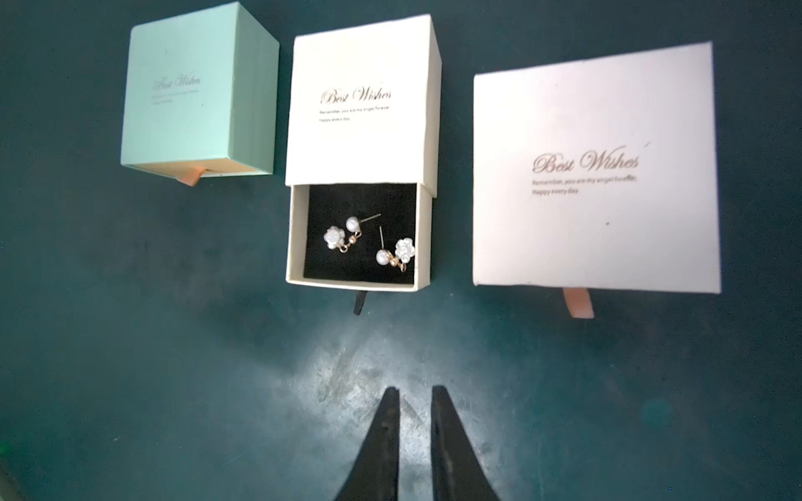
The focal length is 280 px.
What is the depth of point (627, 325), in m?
0.147
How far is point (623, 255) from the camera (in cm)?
11.6
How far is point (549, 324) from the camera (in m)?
0.156
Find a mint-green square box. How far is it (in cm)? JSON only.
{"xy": [195, 86], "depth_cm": 18.2}
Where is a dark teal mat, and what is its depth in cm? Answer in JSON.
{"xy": [151, 368], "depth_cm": 22.6}
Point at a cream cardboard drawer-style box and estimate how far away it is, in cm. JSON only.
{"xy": [362, 99], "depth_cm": 15.1}
